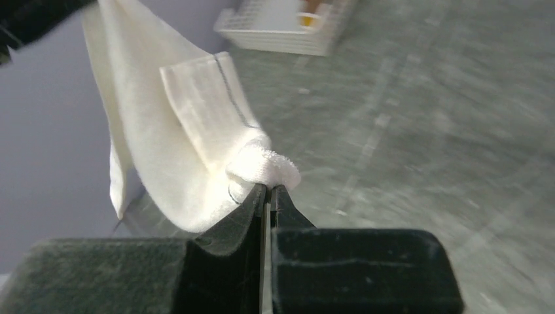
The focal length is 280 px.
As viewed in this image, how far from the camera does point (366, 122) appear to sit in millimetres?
479

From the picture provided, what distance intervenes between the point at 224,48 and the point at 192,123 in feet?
1.865

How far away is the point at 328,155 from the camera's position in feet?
1.629

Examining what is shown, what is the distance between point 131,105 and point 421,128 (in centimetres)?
38.9

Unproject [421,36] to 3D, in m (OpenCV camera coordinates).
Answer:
(0.237, -0.203, 0.479)

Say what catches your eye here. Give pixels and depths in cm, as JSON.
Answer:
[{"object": "cloth", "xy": [177, 130], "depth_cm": 28.9}]

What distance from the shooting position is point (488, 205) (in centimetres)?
35.2

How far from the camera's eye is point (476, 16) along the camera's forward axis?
1.444 feet

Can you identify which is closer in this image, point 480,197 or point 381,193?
point 480,197

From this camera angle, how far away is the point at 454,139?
398 millimetres

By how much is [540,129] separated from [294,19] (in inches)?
20.09

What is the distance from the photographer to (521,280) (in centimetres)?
31.4

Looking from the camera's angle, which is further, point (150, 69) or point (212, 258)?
point (150, 69)

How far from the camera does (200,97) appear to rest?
29.3 cm

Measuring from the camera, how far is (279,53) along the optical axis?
2.142 feet

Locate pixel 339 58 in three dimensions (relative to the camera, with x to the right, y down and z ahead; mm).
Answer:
(111, -191, 557)

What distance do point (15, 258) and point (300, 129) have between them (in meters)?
0.680

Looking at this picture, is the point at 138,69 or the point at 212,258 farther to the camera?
the point at 138,69
